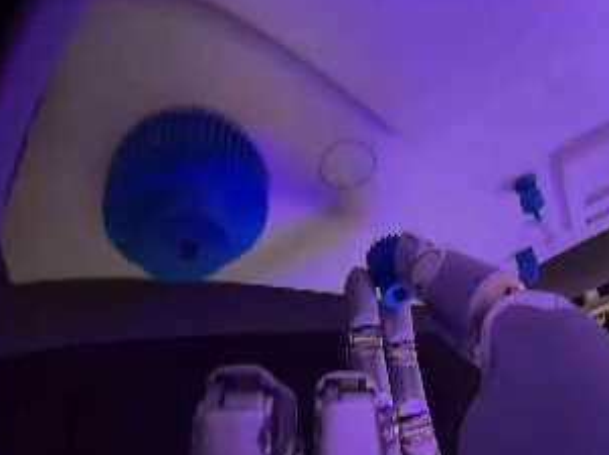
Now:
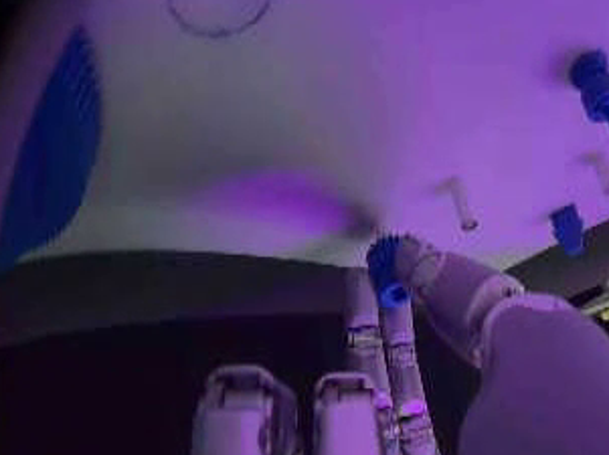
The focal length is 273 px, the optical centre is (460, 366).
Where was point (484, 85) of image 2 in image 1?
[464, 200]
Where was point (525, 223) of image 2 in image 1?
[495, 262]
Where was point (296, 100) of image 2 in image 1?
[368, 215]
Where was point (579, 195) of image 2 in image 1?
[532, 242]
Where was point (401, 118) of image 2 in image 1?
[419, 219]
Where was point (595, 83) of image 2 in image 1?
[527, 194]
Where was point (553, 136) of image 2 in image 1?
[507, 215]
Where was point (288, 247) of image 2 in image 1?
[339, 286]
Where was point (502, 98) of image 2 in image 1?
[475, 204]
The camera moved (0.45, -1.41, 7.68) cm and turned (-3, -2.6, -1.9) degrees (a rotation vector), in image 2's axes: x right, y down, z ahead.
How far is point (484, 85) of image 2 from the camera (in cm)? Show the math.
Match in image 1: (464, 200)
Lens distortion: too large to triangulate
Depth: about 7.0 cm
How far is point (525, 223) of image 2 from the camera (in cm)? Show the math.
Match in image 1: (495, 262)
Lens distortion: too large to triangulate
Depth: about 17.7 cm
